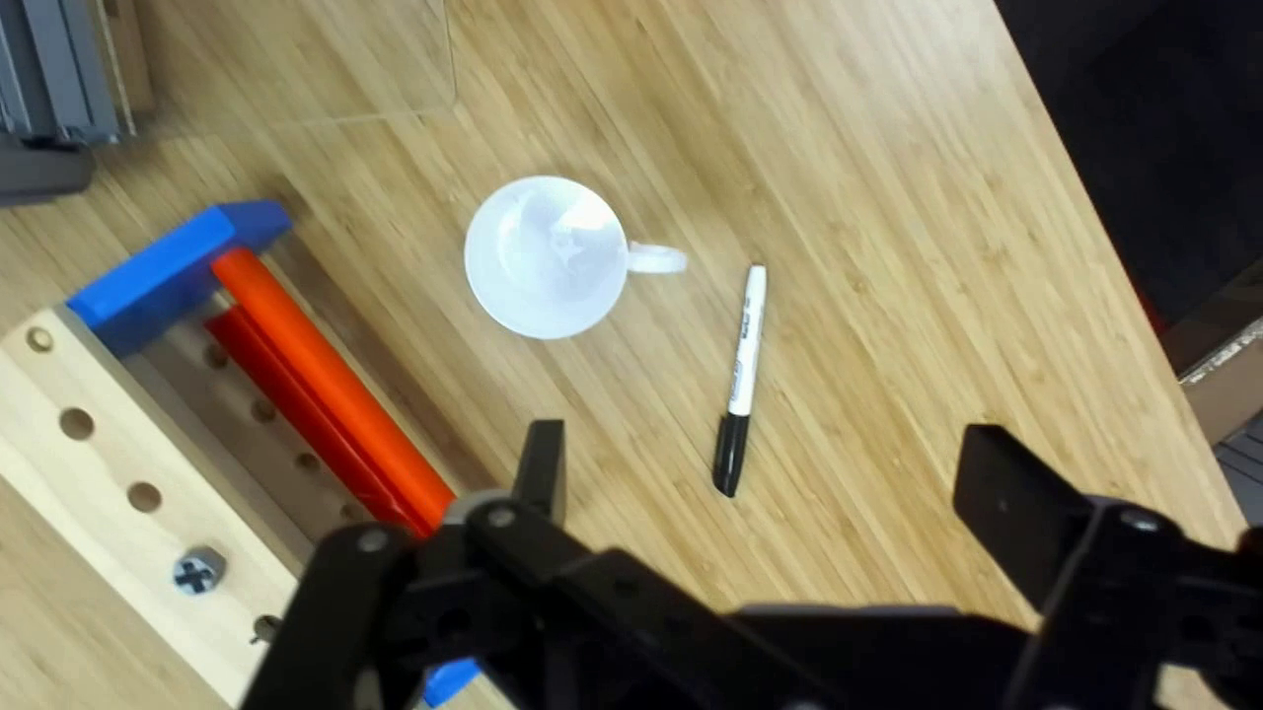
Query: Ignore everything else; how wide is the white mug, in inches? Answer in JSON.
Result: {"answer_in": 2.8}
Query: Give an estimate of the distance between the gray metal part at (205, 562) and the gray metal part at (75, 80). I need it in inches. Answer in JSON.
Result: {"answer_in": 8.3}
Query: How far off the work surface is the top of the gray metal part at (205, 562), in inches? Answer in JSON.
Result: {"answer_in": 5.1}
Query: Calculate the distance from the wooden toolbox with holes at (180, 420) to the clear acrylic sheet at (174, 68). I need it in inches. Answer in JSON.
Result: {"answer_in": 7.3}
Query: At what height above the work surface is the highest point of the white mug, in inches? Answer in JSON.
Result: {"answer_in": 3.3}
